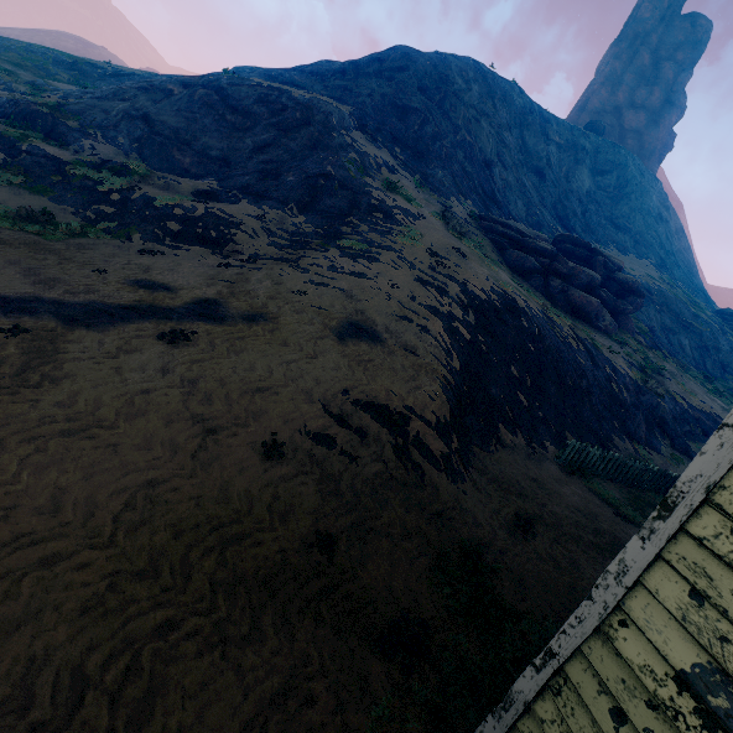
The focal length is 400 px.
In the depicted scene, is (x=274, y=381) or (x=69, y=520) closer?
(x=69, y=520)

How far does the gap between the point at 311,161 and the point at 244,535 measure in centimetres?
2195

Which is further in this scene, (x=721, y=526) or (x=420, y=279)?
(x=420, y=279)

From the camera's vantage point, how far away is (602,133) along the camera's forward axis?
197ft

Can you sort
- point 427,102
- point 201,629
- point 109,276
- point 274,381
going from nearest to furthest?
1. point 201,629
2. point 274,381
3. point 109,276
4. point 427,102

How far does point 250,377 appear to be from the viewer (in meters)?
8.11

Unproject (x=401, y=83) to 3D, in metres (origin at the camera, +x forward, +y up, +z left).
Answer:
(35.33, 24.86, -3.14)

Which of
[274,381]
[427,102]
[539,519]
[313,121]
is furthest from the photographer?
[427,102]

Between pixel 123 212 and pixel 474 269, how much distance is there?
1514 cm

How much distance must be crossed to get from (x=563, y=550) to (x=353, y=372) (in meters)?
6.09

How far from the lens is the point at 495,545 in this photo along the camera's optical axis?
7.59m

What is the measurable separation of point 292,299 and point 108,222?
936cm

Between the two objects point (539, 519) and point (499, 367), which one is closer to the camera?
point (539, 519)

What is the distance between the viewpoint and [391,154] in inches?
1168

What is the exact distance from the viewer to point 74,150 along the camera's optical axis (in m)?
20.9

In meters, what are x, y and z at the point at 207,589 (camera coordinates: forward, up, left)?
(4.56, -2.59, 1.84)

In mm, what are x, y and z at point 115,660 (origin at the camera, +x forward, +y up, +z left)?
(3667, -2736, 2327)

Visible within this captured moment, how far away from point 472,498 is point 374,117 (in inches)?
1306

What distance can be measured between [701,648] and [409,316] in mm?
11356

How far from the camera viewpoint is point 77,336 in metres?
7.69

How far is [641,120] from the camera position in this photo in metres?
68.0

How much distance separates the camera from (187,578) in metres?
4.63

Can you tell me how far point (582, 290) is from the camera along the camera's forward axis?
2587 cm
